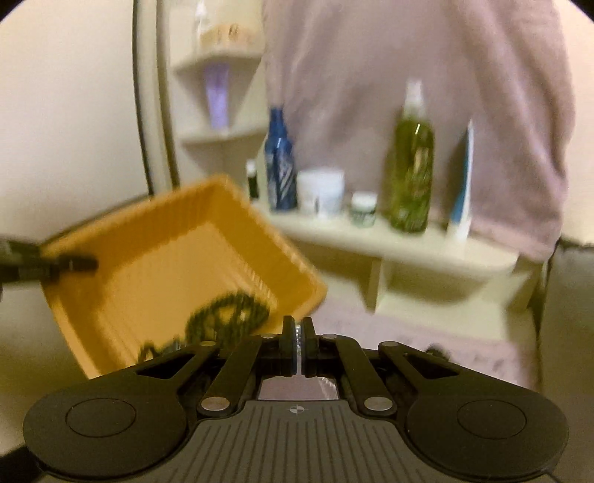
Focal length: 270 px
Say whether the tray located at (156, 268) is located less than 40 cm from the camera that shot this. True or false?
True

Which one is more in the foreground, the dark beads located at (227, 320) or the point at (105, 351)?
The point at (105, 351)

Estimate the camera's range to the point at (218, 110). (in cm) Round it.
~38 cm

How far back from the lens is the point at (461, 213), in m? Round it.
~0.27 m

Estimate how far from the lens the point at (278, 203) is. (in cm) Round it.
~39 cm

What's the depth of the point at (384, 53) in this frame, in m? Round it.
~0.26 m

